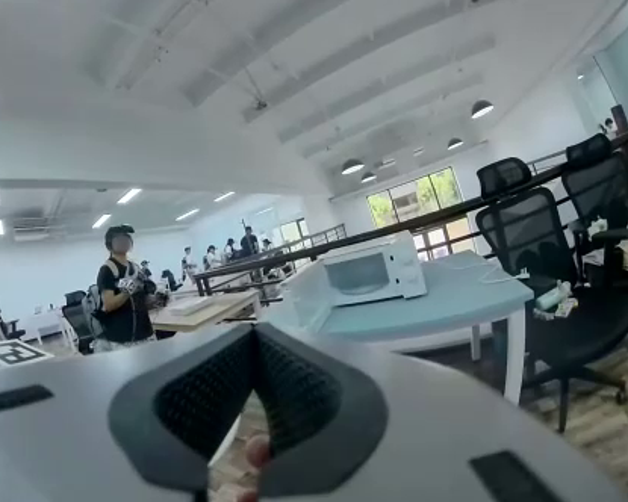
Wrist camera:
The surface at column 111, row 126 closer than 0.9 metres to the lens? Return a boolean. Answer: false
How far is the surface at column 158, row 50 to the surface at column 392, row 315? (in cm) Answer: Just about 301 centimetres.
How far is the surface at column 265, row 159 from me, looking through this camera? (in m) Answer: It's roughly 4.84 metres from the lens.
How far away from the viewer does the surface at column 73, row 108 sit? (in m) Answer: I'd say 1.26 metres.
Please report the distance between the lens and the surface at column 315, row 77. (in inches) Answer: That's 139 inches.
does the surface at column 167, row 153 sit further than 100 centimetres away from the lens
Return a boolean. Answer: true
